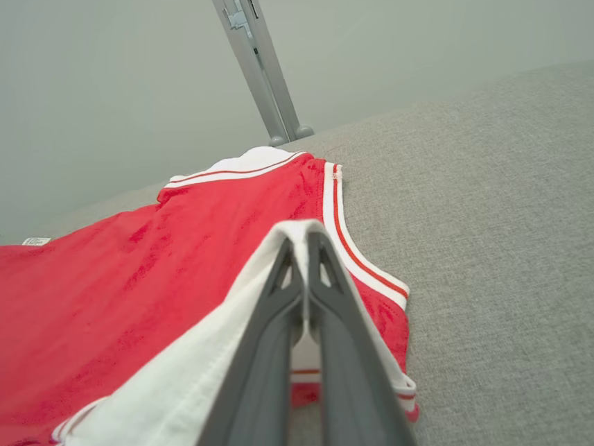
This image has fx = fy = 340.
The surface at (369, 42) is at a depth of 573 millimeters.
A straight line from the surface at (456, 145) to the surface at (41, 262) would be 429 millimeters long.
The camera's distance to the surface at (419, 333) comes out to 185 millimeters.
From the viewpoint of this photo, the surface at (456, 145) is 301 millimeters away.
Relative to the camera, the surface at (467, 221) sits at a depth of 230 millimeters.
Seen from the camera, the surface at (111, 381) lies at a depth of 205 millimeters.
